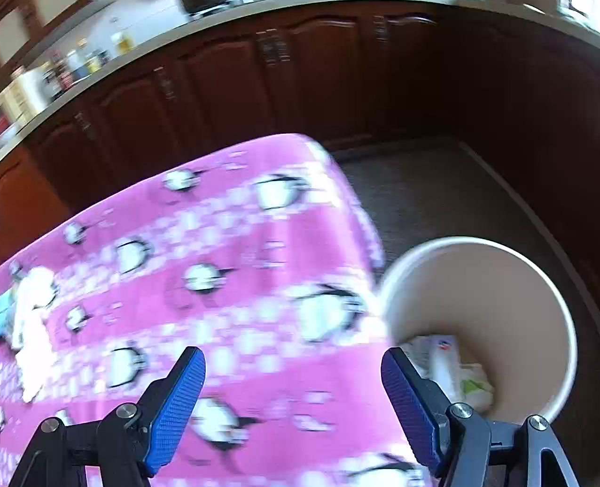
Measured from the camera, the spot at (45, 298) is 31.0 centimetres away.
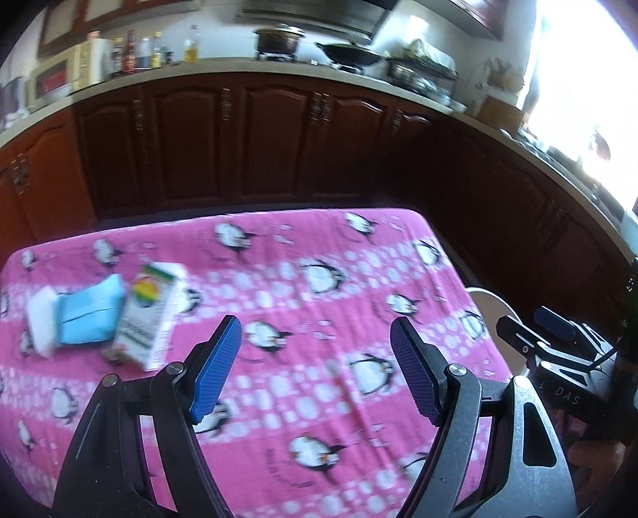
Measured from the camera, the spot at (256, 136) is 99.5 centimetres away.
